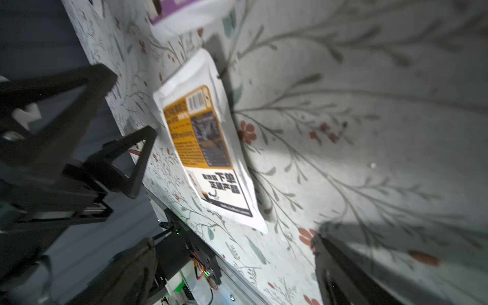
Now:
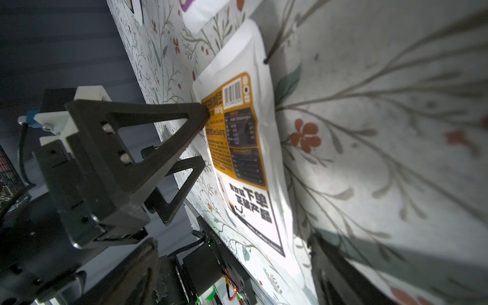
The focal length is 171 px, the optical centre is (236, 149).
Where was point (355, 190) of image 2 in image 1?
[276, 168]
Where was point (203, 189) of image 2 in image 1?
[170, 181]
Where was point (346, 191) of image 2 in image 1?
[271, 169]
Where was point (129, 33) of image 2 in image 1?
[83, 20]
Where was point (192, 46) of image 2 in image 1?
[159, 52]
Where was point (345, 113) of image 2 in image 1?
[267, 118]
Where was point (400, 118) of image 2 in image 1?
[292, 123]
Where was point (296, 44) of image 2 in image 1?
[238, 70]
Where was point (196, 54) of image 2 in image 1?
[163, 60]
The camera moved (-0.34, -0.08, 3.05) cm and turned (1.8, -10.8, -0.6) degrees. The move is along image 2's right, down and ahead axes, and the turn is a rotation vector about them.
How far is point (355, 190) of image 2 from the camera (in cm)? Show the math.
Match in image 1: (276, 168)
Lens distortion: small
Corrected for the turn = (276, 168) rotated by (-1.8, 10.8, 0.6) degrees = (312, 176)
Shift in x = 312 - 355 = -43 px
Pixels from centre = 312 - 236 = 76 px
Depth = (focal length * move right - pixels from centre * move ahead) / shift = (171 * (-0.34) - 76 * 3.05) / (-43) = (-58.14 - 231.8) / (-43) = -289.94 / (-43) = 6.7 cm
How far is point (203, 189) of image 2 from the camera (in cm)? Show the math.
Match in image 1: (170, 181)
Lens distortion: small
Corrected for the turn = (170, 181) rotated by (-1.8, 10.8, 0.6) degrees = (204, 184)
Shift in y = 184 - 189 = -5 px, too small to triangulate
Estimated depth ~ 27.3 cm
